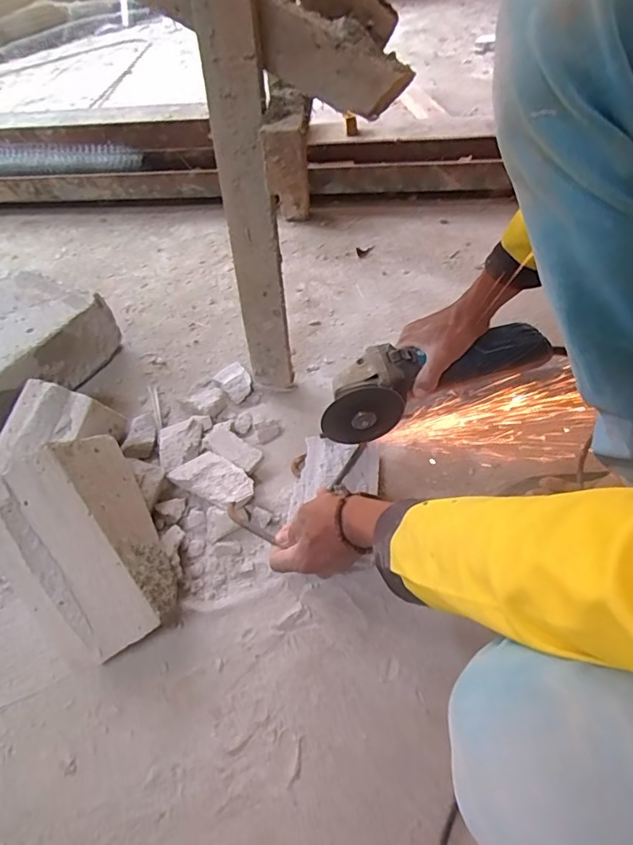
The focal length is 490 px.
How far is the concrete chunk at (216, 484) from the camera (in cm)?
62.2
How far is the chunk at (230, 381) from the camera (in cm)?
73.7
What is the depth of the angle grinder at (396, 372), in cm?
59.6
